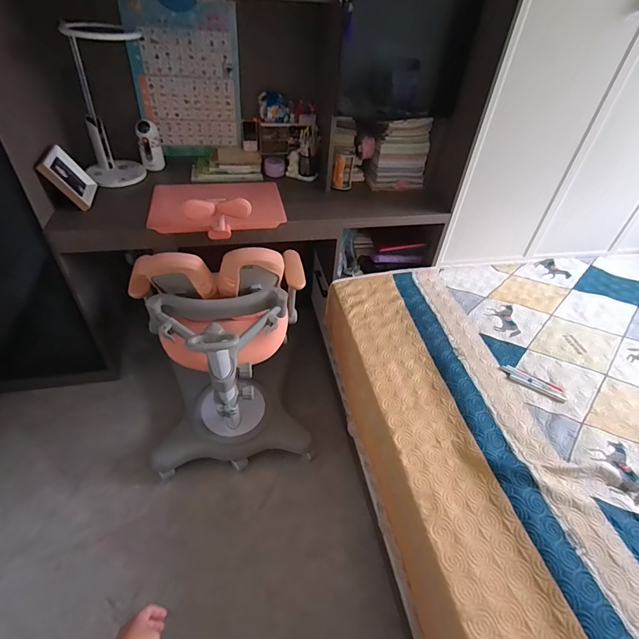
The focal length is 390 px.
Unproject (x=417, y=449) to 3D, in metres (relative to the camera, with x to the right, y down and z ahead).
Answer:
(0.268, 0.355, 1.054)

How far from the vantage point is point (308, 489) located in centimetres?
141.1

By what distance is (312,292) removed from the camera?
188.8 cm

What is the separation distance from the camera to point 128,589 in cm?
114.8

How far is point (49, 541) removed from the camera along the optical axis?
1207 mm

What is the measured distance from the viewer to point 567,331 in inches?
54.79

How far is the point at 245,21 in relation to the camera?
1.339 metres

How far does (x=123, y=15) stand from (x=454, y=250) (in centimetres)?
141.0

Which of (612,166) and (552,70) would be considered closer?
(552,70)

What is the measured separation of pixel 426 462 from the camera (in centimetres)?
102.6

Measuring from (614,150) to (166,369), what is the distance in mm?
2008

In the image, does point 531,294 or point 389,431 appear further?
point 531,294

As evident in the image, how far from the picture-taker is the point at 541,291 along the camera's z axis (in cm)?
157.0

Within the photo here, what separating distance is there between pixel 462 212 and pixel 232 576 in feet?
4.816

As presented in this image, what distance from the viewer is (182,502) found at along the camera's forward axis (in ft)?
4.348

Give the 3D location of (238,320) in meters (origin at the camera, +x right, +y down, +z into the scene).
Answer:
(-0.271, 0.005, 1.289)

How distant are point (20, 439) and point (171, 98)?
1391 millimetres

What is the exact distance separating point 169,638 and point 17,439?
907 millimetres

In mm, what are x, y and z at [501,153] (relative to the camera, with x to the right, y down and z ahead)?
(620, -564, 1314)

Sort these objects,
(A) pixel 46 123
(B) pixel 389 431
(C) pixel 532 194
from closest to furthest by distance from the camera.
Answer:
(B) pixel 389 431 → (A) pixel 46 123 → (C) pixel 532 194

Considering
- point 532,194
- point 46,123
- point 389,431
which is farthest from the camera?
point 532,194

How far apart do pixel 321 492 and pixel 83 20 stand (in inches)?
67.93

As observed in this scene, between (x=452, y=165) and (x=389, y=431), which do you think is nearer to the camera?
(x=389, y=431)
